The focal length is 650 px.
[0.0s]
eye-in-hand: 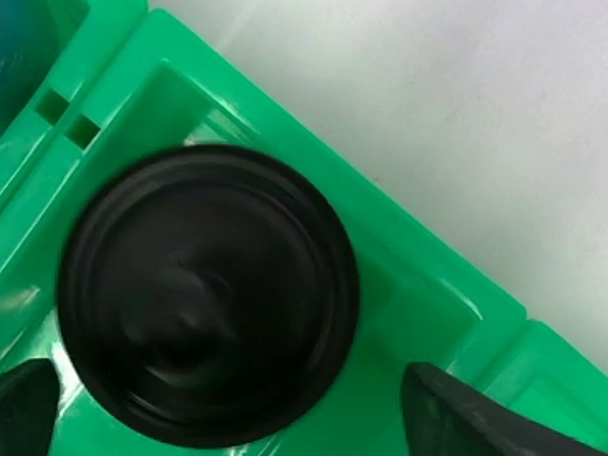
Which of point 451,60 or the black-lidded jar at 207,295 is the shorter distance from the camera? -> black-lidded jar at 207,295
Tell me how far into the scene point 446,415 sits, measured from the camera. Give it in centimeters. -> 11.6
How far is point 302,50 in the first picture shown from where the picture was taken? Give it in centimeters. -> 23.7
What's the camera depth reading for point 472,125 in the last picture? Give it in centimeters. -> 24.2
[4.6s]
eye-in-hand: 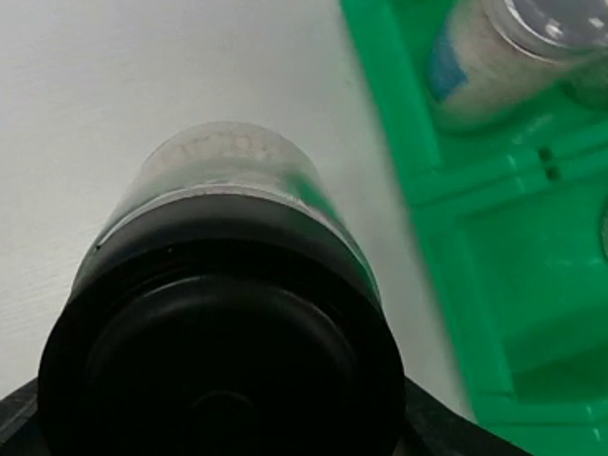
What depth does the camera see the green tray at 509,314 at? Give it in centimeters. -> 38.3
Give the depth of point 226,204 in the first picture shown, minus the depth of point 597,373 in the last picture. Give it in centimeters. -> -20.9
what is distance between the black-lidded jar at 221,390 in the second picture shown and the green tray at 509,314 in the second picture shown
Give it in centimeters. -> 31.4
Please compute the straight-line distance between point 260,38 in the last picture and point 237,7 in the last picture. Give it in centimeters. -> 2.2
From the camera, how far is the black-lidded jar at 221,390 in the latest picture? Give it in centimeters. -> 9.9
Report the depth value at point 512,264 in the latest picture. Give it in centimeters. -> 38.4
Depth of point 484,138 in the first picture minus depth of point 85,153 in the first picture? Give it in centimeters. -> 8.7
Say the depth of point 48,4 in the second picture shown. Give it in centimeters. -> 37.9
